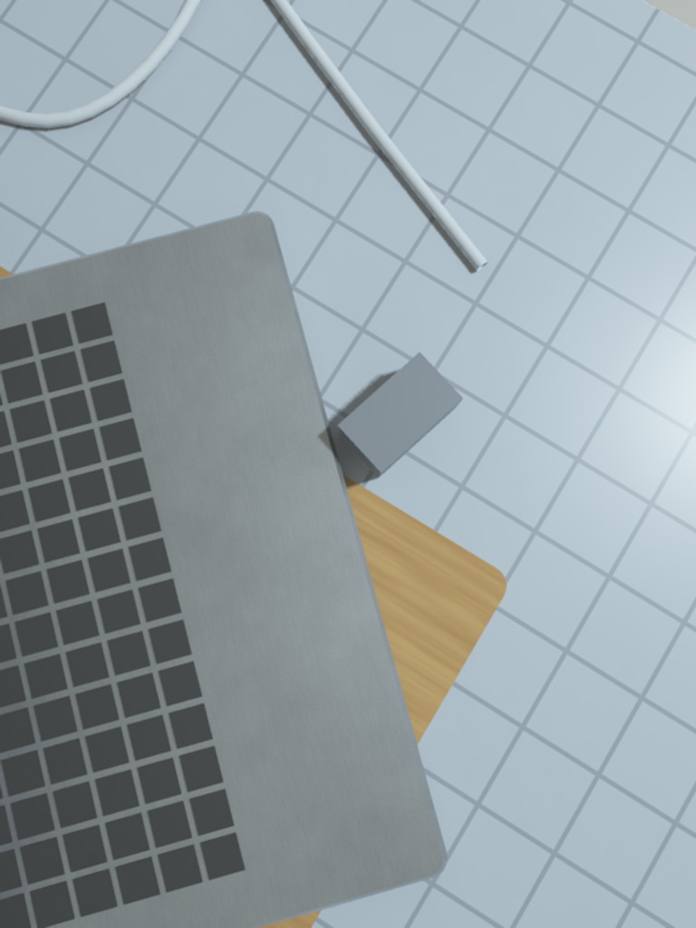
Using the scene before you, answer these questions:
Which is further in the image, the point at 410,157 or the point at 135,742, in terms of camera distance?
the point at 410,157

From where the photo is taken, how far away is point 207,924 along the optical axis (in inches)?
12.88

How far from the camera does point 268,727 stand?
33.6cm

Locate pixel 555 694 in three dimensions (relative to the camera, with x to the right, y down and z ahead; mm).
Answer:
(96, 106, 350)

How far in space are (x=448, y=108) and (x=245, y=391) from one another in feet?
0.581

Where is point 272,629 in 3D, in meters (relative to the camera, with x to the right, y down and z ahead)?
(-0.034, 0.074, 0.341)

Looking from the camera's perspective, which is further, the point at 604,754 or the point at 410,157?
the point at 410,157

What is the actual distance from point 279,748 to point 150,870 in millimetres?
75

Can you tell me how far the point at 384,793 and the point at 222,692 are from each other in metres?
0.084

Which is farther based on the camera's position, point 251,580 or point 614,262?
point 614,262

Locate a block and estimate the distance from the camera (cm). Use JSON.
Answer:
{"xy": [399, 414], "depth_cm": 33.7}

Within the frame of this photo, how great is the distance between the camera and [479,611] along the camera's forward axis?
353mm

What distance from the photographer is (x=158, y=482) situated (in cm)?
34.8

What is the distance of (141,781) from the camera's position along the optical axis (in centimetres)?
33.3

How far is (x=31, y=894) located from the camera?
32.8cm

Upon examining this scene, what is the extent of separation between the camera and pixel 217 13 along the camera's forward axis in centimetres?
38.6

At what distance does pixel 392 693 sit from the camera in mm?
338

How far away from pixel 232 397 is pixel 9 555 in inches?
4.86
